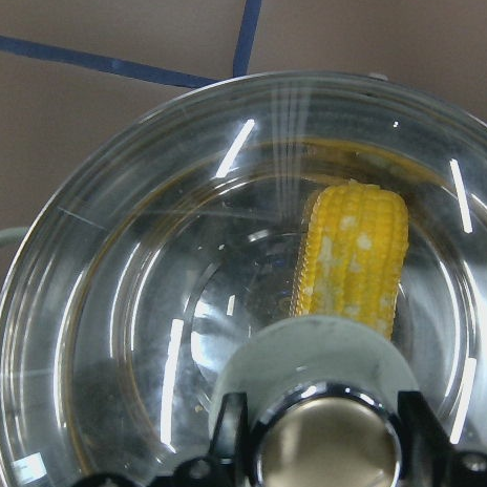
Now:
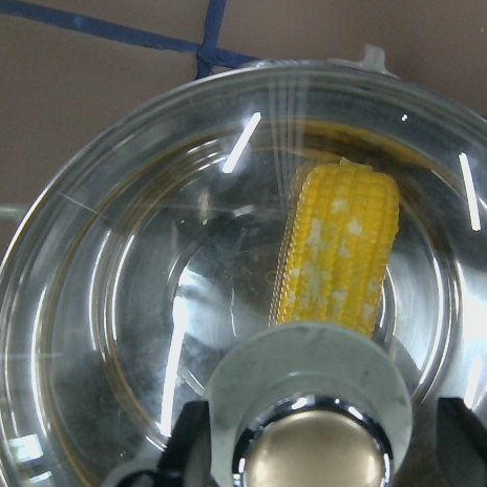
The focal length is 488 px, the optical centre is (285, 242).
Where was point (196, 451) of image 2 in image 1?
on the gripper
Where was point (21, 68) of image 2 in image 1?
[63, 108]
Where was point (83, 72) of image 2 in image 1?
[118, 110]
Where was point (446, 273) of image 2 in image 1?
[464, 289]
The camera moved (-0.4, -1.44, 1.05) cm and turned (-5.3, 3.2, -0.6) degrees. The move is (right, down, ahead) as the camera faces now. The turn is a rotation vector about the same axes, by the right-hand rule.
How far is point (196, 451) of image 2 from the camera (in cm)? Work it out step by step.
Same point in image 1: it moves with the camera, so can't triangulate
Estimated depth ≈ 12.7 cm
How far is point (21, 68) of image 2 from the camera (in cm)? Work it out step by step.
Same point in image 1: (63, 108)
Lens distortion: small
Corrected for the turn = (63, 108) rotated by (5.3, -3.2, 0.6) degrees = (23, 51)
Shift in y = 51 − 68 = -17 px
Pixels from centre = 51 − 242 = -191 px
Depth = (focal length × move down − pixels from centre × move ahead) / shift = (488 × (-1.44) − (-191) × 1.05) / (-17) = (-702.72 − (-200.55)) / (-17) = -502.17 / (-17) = 29.5 cm
